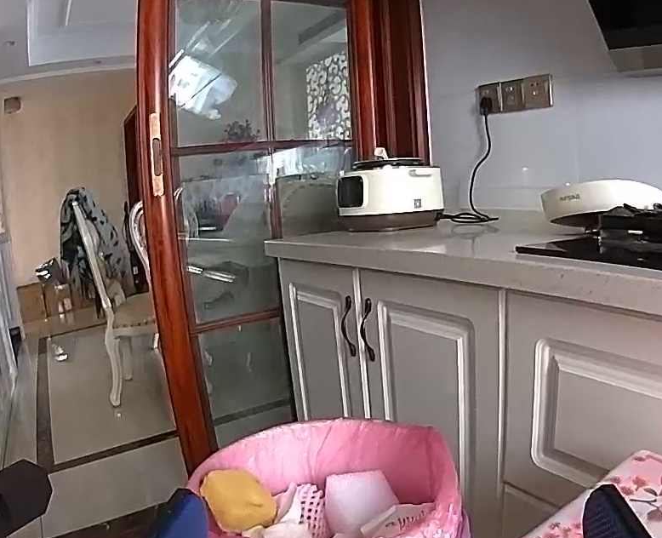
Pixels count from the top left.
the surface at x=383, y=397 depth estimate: 1045 millimetres
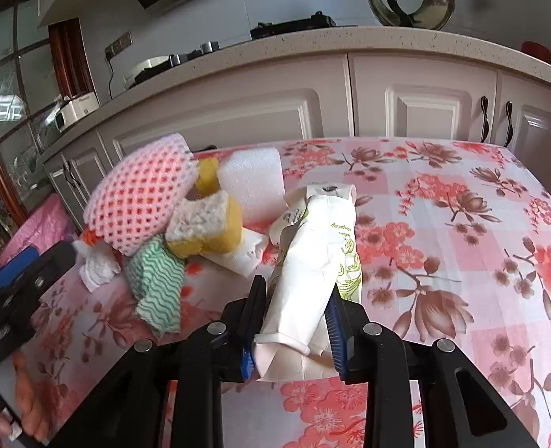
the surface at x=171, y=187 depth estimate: 194 millimetres
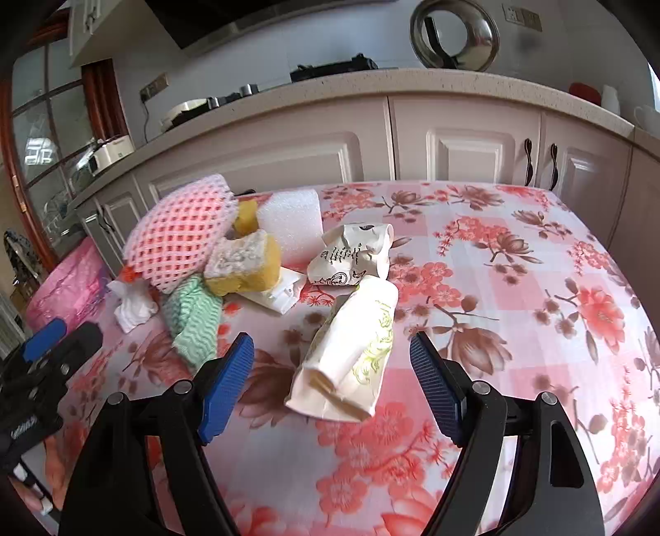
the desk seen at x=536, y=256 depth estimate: 217 millimetres
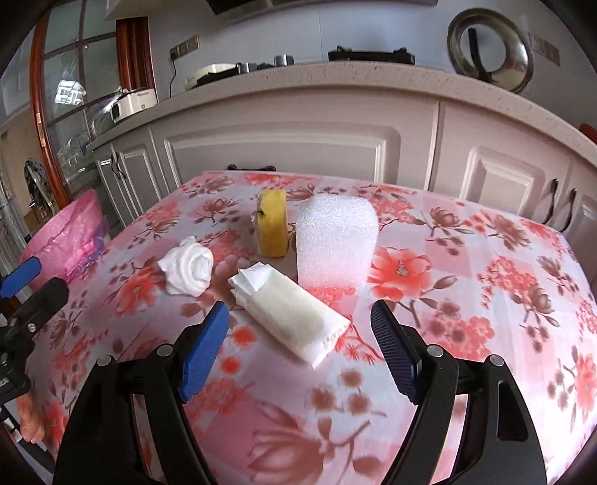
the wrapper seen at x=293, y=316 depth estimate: 155 millimetres
